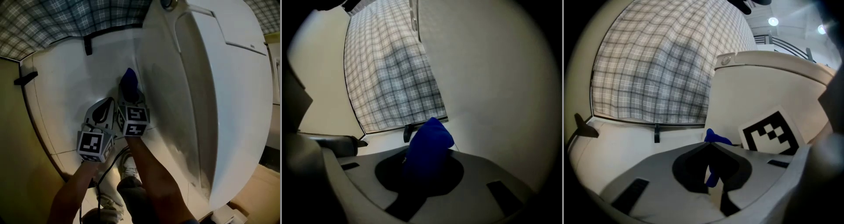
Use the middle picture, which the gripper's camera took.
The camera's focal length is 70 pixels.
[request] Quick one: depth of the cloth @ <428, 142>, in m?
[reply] Its depth is about 0.077 metres.
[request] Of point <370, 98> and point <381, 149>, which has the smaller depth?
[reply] Point <381, 149>, I think.
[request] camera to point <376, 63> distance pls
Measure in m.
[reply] Its depth is about 0.302 metres.
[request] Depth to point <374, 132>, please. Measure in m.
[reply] It's 0.487 metres away.
